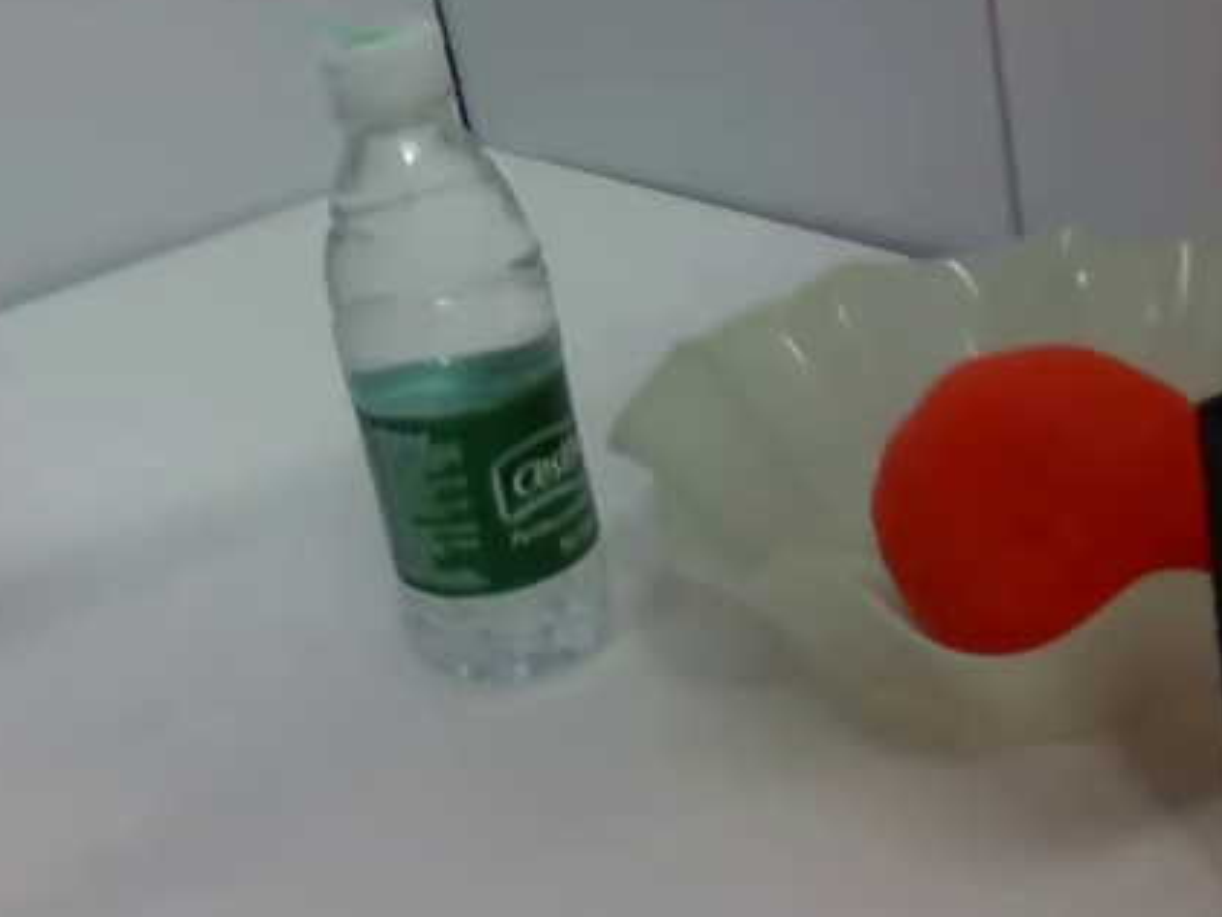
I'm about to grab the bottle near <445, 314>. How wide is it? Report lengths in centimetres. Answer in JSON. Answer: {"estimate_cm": 6}
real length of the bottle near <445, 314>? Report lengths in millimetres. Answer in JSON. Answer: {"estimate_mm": 182}
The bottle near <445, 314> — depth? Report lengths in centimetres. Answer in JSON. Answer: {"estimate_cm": 45}
